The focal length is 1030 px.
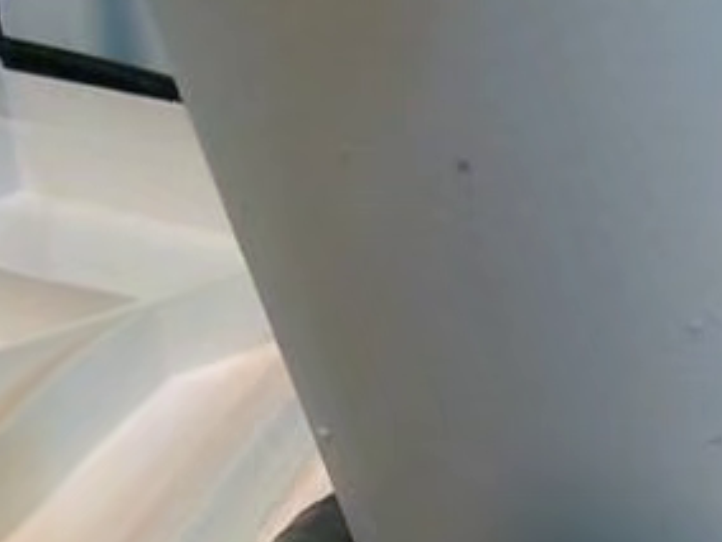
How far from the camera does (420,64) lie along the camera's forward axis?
5.2cm

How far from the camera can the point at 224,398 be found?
35.2cm

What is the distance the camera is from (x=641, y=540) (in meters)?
0.06

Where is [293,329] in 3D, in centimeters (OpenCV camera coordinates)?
(-0.4, 0.3, 6.1)

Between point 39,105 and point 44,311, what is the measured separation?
17.8cm

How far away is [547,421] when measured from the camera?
0.06 metres

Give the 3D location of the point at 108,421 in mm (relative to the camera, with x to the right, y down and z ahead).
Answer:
(-79, 47, 335)

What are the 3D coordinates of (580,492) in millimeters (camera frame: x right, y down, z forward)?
(12, 12, 56)

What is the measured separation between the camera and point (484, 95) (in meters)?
0.05

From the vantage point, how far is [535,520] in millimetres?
57

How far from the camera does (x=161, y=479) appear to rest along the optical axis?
1.027ft

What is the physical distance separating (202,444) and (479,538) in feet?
0.91

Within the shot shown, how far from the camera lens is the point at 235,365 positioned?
0.37 m

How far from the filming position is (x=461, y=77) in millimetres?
51

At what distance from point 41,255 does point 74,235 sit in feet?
0.07
